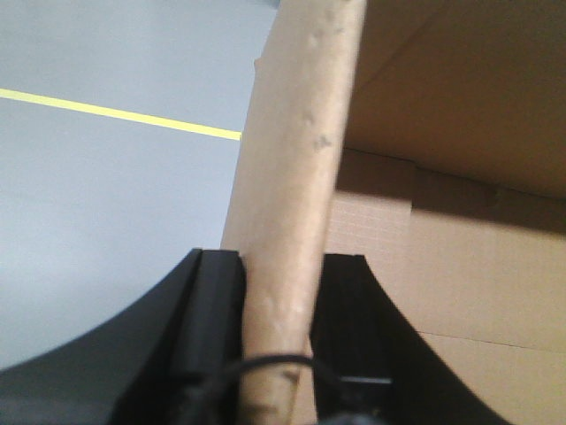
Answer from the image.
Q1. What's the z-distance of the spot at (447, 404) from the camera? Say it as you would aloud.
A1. six centimetres

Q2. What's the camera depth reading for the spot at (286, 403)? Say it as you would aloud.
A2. eight centimetres

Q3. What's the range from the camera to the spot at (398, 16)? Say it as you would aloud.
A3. seventeen centimetres

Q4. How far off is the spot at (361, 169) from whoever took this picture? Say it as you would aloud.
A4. thirty-five centimetres

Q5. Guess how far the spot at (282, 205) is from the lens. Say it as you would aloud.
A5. nine centimetres

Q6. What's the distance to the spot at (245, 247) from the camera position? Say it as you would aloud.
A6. twelve centimetres

